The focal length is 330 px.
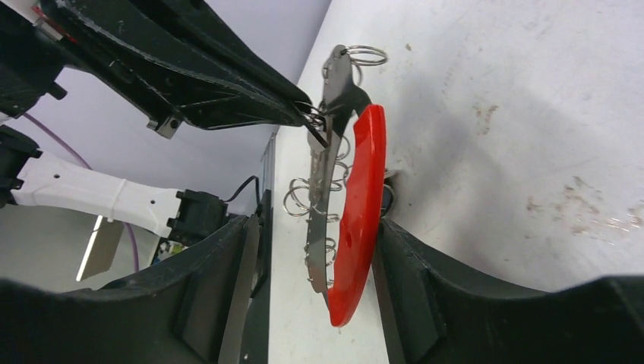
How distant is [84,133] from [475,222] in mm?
846

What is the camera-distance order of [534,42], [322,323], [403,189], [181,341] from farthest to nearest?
[322,323] > [403,189] > [534,42] > [181,341]

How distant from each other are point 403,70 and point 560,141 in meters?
0.157

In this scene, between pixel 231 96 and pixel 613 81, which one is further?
pixel 231 96

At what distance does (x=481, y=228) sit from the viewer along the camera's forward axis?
15.0 centimetres

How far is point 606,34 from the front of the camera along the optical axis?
120 mm

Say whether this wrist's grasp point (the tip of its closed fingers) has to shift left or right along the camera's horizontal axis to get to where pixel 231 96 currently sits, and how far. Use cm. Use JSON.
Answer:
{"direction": "left", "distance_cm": 4.7}

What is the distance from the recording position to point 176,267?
85mm

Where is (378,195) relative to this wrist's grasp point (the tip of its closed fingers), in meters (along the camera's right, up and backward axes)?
(0.025, 0.013, 0.028)

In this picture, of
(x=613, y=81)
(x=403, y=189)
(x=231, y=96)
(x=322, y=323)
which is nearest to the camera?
(x=613, y=81)

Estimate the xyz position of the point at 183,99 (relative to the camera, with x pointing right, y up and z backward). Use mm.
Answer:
(-82, 49, -199)

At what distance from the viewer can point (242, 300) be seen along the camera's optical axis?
11.9cm

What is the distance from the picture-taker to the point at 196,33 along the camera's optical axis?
0.169 meters

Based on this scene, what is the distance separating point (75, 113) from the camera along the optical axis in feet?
2.313

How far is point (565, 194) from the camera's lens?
119mm

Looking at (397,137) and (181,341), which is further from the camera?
(397,137)

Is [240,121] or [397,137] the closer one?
[240,121]

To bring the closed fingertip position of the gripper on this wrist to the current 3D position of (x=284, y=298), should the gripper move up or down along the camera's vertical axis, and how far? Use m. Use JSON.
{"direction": "down", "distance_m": 0.118}

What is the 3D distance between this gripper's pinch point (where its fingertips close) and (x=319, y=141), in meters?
0.046

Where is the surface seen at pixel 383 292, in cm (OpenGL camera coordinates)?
(2.3, -4.1, -12.1)

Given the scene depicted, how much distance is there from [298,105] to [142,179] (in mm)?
766

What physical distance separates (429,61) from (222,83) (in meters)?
0.144

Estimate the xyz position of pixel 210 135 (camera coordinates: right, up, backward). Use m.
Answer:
(-0.253, 0.106, -0.766)

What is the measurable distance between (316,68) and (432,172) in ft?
1.366

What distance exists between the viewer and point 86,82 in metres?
0.668

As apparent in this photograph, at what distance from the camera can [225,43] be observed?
0.569 ft

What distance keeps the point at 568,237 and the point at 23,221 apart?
2.391 m
